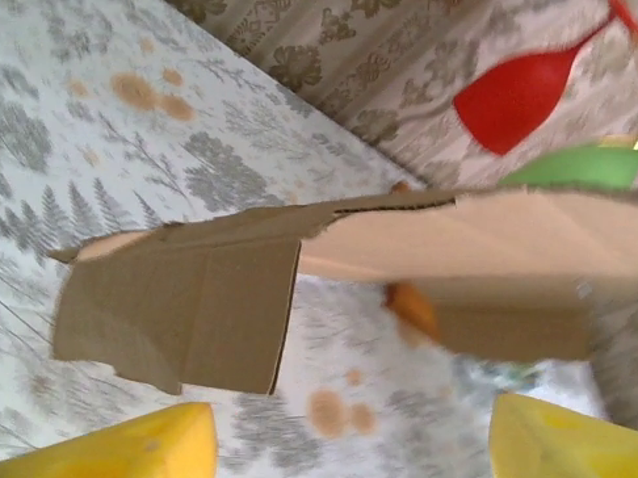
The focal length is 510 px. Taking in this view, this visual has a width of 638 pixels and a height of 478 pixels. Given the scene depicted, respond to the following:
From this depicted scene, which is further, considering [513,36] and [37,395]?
[513,36]

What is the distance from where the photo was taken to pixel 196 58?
0.543m

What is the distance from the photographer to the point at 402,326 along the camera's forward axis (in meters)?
0.561

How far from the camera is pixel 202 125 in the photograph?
50.0 centimetres

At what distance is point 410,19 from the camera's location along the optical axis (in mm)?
585

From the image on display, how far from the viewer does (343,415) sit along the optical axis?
0.441 m

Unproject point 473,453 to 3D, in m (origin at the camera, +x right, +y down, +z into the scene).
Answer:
(0.165, 0.229, 0.537)

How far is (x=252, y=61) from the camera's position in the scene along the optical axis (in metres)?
0.628

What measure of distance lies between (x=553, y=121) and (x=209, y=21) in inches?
18.63

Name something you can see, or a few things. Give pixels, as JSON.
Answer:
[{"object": "paper box", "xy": [471, 243]}]

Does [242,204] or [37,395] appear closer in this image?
[37,395]

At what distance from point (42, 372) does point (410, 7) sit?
50.9 centimetres

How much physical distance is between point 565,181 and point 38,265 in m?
0.397

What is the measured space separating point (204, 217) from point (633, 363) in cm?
80.0

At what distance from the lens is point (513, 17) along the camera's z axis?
0.580 metres

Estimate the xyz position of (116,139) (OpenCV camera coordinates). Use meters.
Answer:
(-0.163, -0.080, 0.420)

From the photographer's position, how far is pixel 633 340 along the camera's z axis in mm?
870

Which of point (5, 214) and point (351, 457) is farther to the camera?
point (351, 457)
